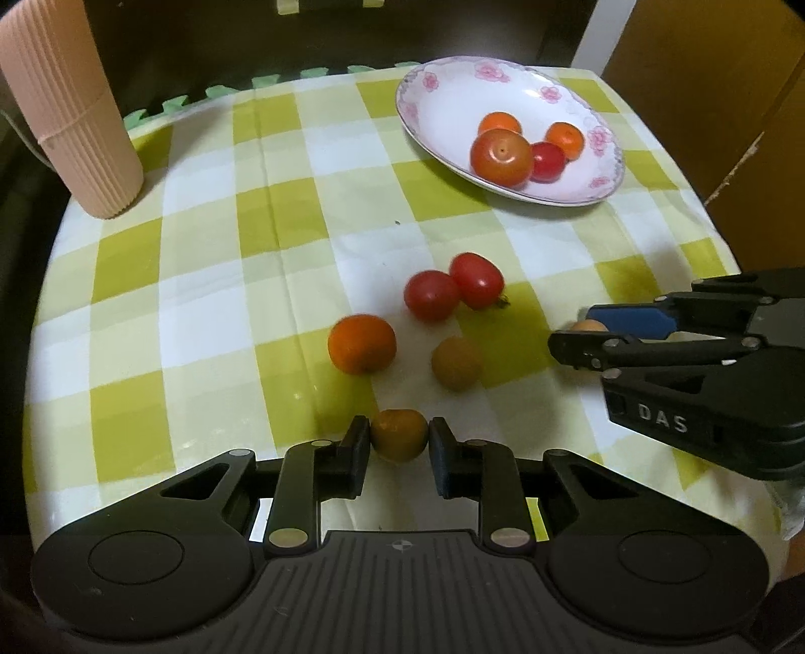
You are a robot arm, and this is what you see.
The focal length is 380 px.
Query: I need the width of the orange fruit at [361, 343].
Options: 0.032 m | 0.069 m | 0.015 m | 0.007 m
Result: 0.032 m
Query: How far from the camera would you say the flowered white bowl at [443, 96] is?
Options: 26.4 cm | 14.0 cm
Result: 26.4 cm
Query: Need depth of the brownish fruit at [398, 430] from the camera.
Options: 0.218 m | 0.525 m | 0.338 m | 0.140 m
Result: 0.140 m
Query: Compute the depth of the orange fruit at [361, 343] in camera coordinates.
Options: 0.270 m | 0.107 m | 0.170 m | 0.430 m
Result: 0.170 m
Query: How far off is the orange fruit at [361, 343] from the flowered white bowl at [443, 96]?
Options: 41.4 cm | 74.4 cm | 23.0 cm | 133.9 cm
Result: 23.0 cm
